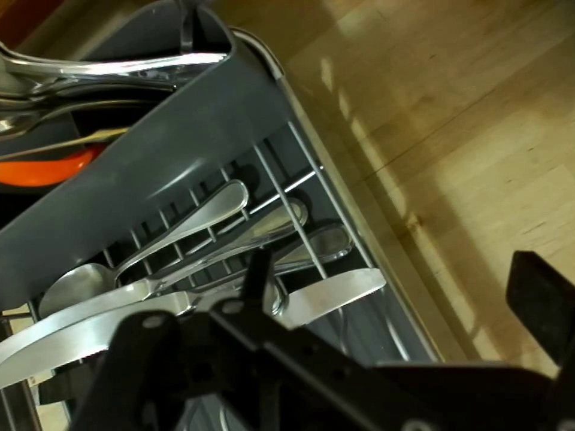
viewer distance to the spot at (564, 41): 278 mm
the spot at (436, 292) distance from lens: 300 mm
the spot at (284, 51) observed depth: 356 mm
